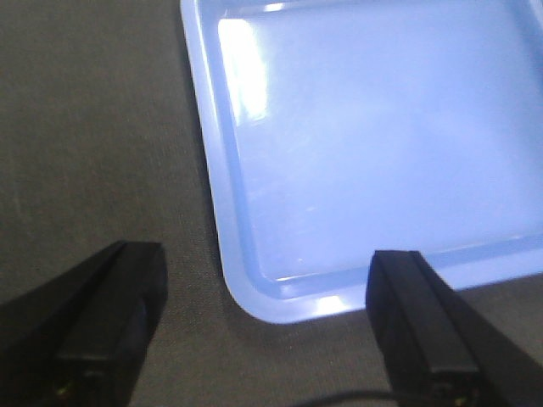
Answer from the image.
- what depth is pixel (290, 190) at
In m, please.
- 0.308 metres.
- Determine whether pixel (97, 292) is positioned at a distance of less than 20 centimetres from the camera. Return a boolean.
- True
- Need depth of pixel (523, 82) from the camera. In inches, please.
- 13.9 inches.
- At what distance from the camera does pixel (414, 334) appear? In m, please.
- 0.079 metres.
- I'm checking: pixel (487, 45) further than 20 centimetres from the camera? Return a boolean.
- True
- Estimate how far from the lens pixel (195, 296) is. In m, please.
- 0.281 metres.
